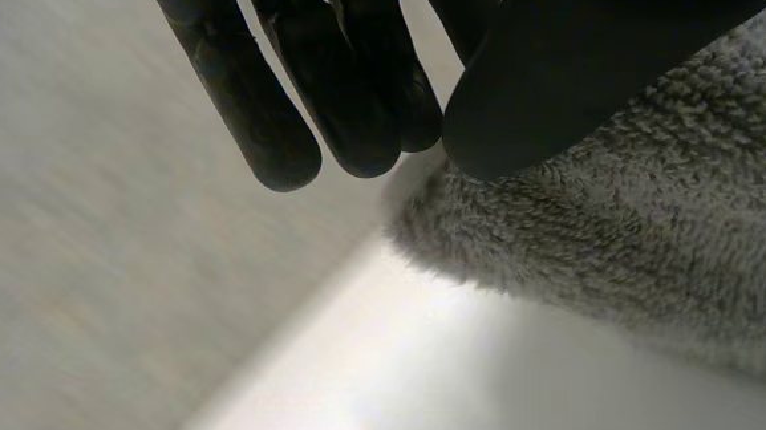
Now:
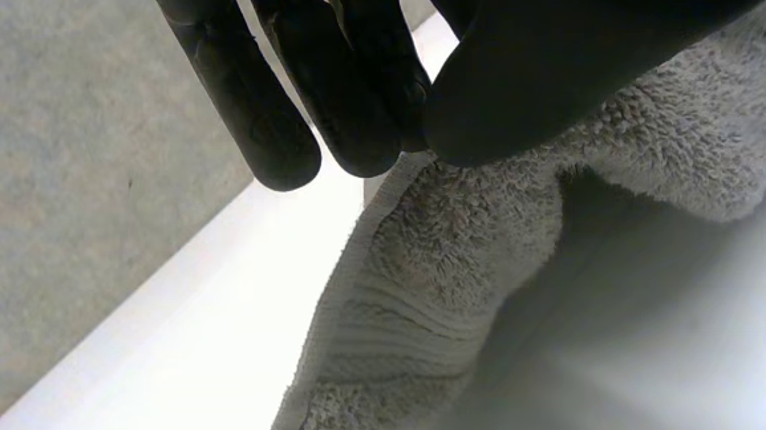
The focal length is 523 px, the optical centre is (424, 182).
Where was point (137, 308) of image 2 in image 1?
out of view
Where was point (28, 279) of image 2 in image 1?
[97, 422]
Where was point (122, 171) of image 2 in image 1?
[218, 272]
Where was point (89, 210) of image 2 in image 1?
[177, 325]
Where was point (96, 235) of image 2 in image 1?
[183, 358]
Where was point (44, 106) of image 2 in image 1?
[129, 193]
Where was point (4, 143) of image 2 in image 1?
[80, 242]
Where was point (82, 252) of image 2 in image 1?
[166, 382]
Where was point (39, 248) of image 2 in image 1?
[113, 379]
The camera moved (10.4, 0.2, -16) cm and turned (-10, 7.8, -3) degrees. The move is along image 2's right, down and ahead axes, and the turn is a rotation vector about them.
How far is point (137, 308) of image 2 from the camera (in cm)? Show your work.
In image 1: out of view, so can't triangulate
Depth by eye ≈ 59.0 cm
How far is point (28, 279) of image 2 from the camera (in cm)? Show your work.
In image 1: (97, 422)
Lens distortion: small
With the camera's turn undone = (97, 422) rotated by (10, -7.8, 3) degrees = (3, 317)
Shift in y = 317 - 279 = 38 px
Pixels from centre = 317 - 182 = 135 px
Depth = (focal length * move down - pixels from centre * move ahead) / shift = (523 * 0.2 - 135 * (-16)) / 38 = (104.6 - (-2160)) / 38 = 2264.6 / 38 = 59.6 cm
